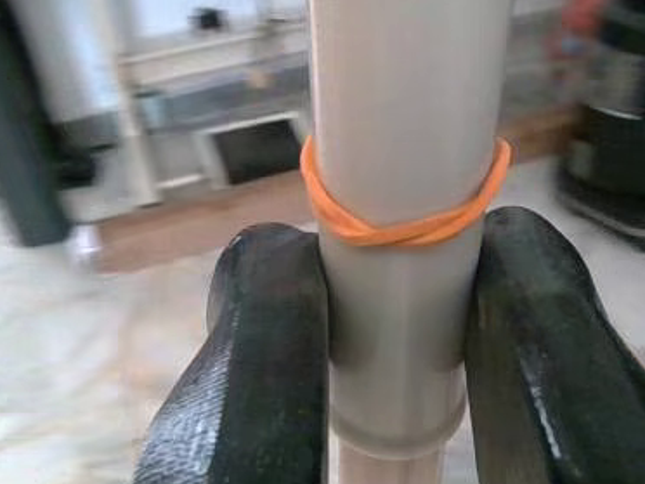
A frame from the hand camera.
From where the picture was taken, the handle at <399, 132> is about 6.9 cm away.
The spot at pixel <337, 82> sits 6.9 cm from the camera.
From where the picture was taken, the spot at pixel <347, 85> is about 6.9 cm away.
The spot at pixel <281, 316> appears at a camera distance of 7.8 cm.
The 3D distance between the handle at <399, 132> and the spot at pixel <337, 82> comes to 0.8 cm.
Looking through the camera, the spot at pixel <385, 354> is about 9.1 cm away.
